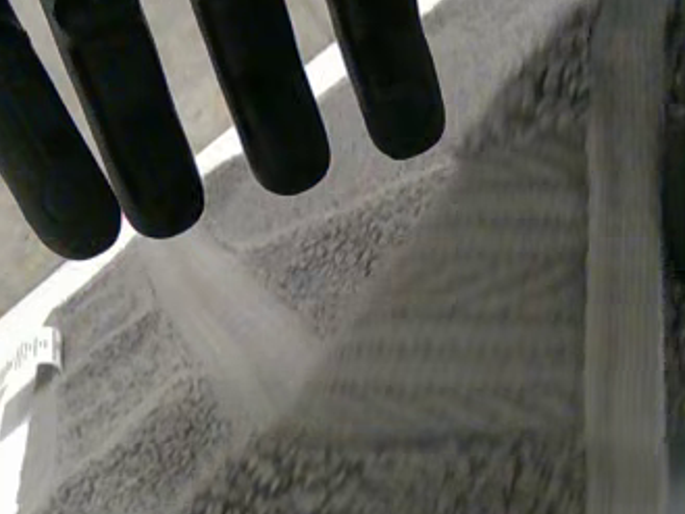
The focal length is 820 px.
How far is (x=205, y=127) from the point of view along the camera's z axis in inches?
24.30

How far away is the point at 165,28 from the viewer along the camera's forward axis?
23.45 inches

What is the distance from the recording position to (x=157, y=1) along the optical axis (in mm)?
591

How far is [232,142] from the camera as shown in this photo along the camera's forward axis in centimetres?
58.5
